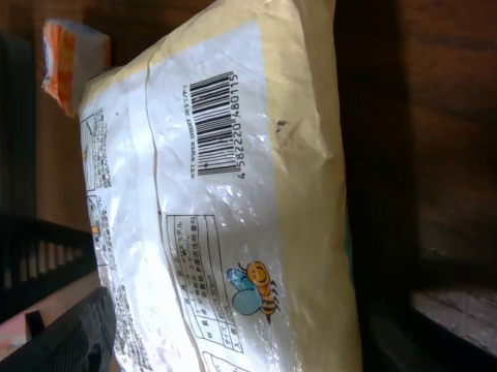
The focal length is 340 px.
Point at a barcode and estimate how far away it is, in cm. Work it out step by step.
Location: (212, 94)
Edge pixels: (212, 77), (221, 173)
Size in pixels = sqrt((221 - 212)^2 + (173 - 77)^2) = 96 px
Actual size: about 2.3 cm
Depth = focal length * actual size / size in pixels = 340 * 2.3 / 96 = 8.1 cm
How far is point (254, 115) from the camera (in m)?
0.073
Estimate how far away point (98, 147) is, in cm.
12.3
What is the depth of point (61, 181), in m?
0.349
